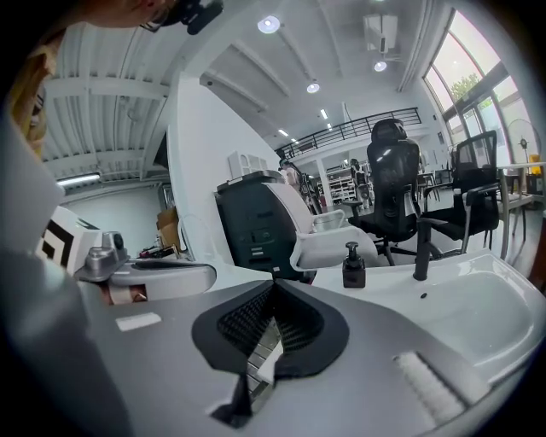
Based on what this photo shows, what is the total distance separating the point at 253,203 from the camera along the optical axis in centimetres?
93.9

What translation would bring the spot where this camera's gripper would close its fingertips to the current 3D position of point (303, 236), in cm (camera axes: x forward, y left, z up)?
(50.3, -14.6, -4.8)

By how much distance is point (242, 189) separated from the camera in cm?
94.5

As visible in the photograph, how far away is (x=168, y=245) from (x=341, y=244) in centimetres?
210.1

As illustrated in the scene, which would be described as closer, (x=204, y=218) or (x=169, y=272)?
(x=169, y=272)

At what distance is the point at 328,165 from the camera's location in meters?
5.336

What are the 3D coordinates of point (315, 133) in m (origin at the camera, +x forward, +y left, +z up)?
(5.040, -1.822, 3.703)

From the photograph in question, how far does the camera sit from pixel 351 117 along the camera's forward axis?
395.2 cm

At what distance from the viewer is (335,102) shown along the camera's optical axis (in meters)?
3.808

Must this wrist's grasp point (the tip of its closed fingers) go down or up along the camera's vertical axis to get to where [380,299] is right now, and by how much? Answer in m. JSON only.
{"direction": "down", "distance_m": 0.161}

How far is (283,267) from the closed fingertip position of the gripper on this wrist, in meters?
0.925

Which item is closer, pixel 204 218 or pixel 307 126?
pixel 204 218

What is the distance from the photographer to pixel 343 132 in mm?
4332

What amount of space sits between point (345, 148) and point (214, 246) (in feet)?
18.803

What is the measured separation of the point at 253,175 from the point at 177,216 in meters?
1.511

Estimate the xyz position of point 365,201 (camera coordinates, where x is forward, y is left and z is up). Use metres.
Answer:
(3.008, -2.436, 0.404)

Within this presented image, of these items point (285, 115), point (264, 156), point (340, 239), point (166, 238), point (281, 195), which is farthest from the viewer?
point (285, 115)

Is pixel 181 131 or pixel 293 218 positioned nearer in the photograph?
pixel 293 218

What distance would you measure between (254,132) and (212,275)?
3910 mm

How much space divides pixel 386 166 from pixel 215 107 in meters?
3.136

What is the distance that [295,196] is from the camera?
3.119ft

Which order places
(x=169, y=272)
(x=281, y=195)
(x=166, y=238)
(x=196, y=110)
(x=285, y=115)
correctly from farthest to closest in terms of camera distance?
(x=285, y=115) → (x=166, y=238) → (x=196, y=110) → (x=281, y=195) → (x=169, y=272)

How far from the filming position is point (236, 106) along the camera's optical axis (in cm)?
399.7

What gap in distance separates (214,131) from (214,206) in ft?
6.377

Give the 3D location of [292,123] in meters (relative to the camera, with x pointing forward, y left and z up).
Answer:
(5.119, -0.808, 4.262)

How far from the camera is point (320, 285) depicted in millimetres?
376

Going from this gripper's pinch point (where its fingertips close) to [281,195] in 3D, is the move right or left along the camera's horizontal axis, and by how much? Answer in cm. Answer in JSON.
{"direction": "right", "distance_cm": 4.3}
